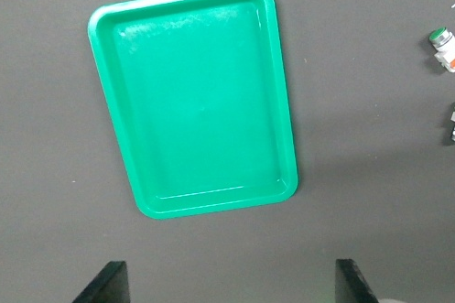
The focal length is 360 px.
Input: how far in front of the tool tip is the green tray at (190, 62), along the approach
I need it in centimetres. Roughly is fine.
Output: ~38 cm
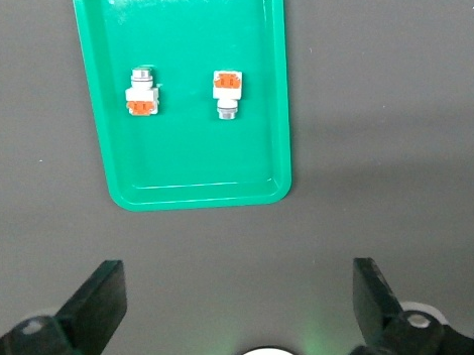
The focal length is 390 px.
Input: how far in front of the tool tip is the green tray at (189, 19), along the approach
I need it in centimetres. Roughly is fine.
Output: ~37 cm
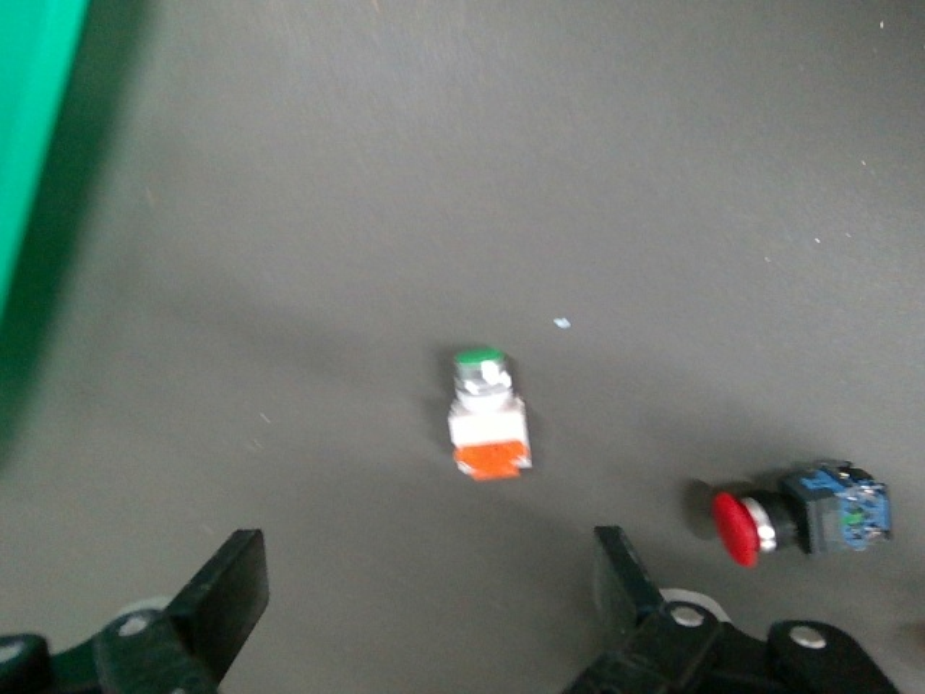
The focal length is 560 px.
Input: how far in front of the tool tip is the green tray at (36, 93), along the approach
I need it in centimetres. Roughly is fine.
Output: ~10 cm
